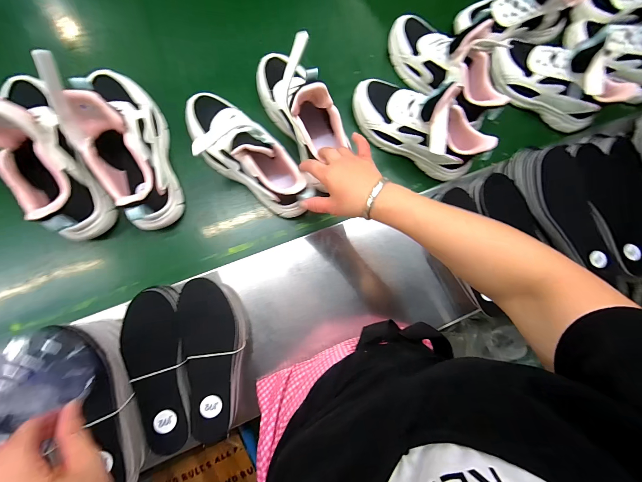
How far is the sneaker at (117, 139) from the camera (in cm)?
37.1
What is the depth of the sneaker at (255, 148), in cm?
42.4
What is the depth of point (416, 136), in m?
0.423
